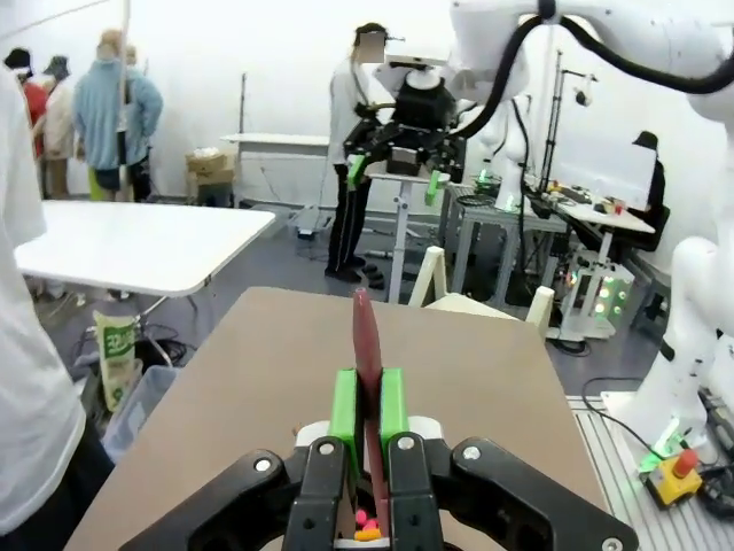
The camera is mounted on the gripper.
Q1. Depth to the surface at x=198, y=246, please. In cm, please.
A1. Approximately 101.1 centimeters.

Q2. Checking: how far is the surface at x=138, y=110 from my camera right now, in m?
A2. Approximately 2.042 meters.

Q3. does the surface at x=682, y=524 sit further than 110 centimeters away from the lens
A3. No.

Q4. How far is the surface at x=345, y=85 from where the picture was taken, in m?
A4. Approximately 2.267 meters.

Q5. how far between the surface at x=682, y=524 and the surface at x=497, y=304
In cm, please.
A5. Approximately 202.3 centimeters.

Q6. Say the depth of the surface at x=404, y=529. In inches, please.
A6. Approximately 3.1 inches.

